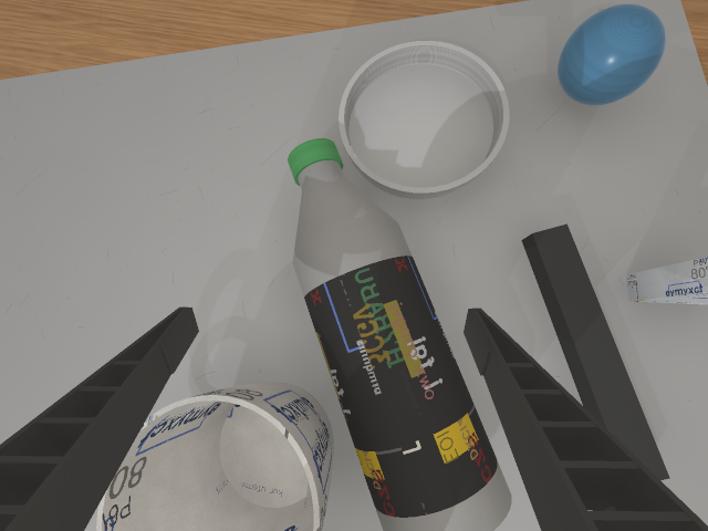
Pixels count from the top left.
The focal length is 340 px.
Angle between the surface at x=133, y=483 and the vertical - 3°
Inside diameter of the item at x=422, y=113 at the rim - 9.8 cm
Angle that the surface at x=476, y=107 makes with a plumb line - 90°
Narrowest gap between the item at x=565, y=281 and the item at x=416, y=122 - 4.6 cm
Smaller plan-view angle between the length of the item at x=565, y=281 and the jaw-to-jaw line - 75°
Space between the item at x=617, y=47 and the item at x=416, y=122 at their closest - 3.4 cm
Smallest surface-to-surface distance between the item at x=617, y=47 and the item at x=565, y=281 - 7.8 cm
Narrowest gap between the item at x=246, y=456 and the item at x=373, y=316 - 1.1 cm
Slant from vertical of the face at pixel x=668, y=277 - 0°
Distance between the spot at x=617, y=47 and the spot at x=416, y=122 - 11.1 cm
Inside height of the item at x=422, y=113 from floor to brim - 1.5 cm
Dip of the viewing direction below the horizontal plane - 78°
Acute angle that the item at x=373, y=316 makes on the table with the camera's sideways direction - 70°
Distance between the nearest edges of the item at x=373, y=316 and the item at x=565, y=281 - 6.2 cm
